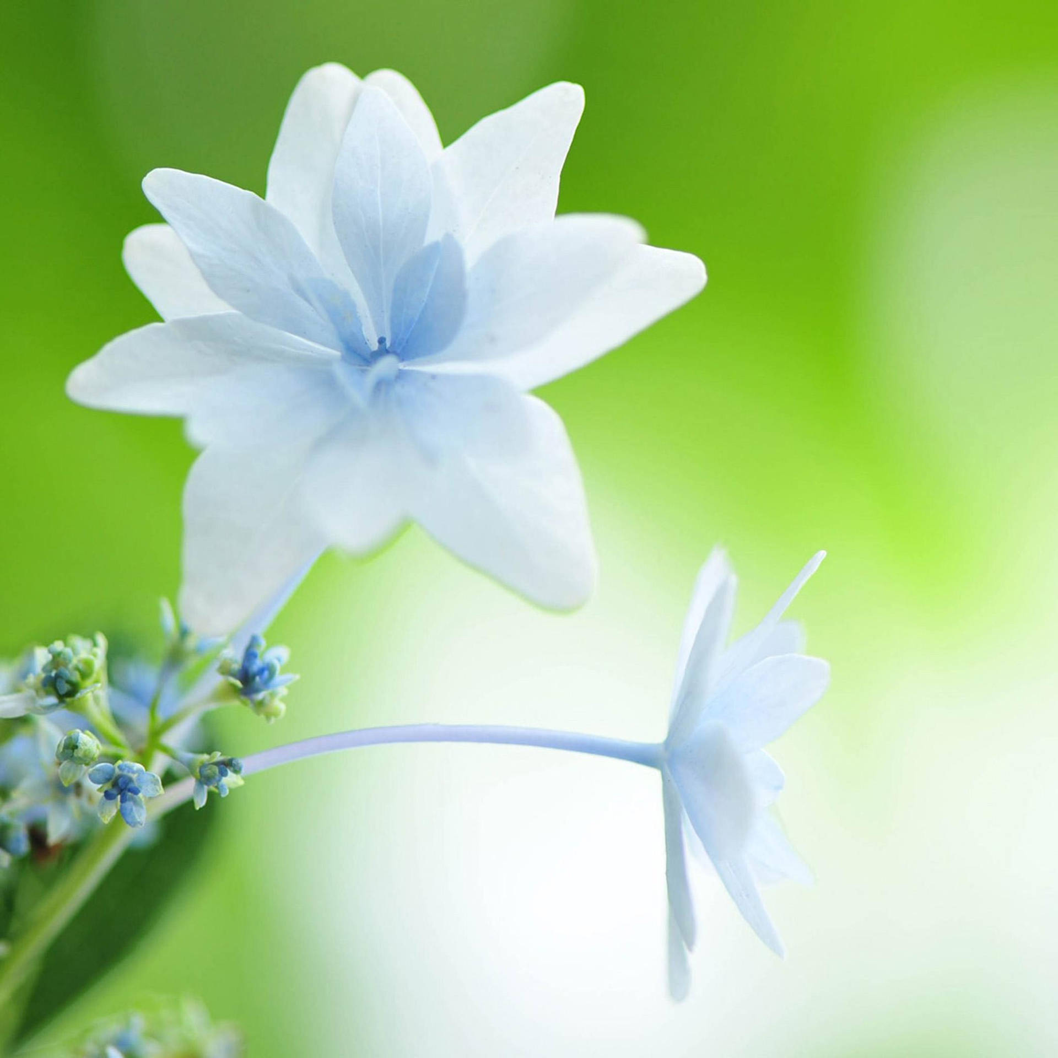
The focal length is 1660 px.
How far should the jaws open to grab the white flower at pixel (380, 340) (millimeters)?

~40mm

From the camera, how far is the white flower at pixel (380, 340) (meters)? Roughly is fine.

~0.12m

